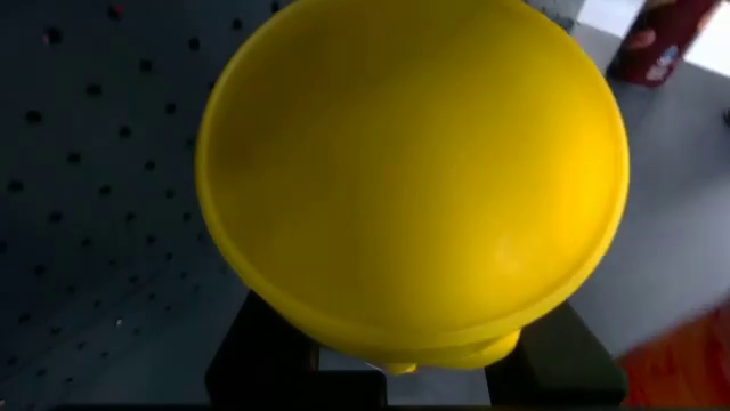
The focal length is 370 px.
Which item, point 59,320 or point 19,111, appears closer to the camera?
point 19,111

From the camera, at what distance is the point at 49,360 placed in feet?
0.800

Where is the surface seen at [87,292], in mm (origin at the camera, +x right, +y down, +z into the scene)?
(-182, 52, 238)

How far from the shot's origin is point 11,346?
0.733 feet

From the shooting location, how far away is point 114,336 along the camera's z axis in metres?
0.267

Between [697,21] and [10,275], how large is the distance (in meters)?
0.580

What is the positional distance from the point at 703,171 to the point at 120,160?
494 millimetres

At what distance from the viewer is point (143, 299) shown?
0.269 meters

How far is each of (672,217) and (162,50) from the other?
16.31 inches

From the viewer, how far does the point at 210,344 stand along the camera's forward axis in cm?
28.4

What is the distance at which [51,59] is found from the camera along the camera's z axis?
0.170 metres

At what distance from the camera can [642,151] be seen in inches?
15.09

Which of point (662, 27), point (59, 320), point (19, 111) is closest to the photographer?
point (19, 111)

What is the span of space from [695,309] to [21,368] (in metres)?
0.465

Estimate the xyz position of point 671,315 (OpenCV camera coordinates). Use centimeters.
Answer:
(22.3, 7.5, 27.1)

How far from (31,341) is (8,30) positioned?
0.184 metres

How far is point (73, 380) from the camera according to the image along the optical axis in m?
0.262

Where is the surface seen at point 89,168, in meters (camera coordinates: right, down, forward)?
(-0.154, -0.025, 0.203)

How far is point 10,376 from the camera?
23.2cm

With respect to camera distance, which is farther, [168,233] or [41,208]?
[168,233]

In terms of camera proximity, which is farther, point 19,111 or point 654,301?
point 654,301

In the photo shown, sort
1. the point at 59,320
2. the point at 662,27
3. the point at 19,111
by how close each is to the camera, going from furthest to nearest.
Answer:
the point at 662,27, the point at 59,320, the point at 19,111

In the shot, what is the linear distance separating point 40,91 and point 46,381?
198 mm
